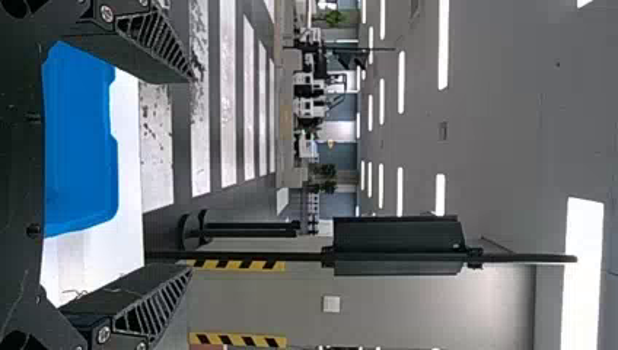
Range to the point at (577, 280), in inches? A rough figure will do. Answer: ~76 inches
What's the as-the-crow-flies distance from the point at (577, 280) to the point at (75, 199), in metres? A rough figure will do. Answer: ~2.57 metres
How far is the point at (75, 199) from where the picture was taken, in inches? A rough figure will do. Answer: ~17 inches
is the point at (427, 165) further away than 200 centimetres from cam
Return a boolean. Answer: true
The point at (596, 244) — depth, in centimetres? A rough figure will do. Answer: ~180 centimetres
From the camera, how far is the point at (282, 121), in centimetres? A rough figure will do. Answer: ~740 centimetres
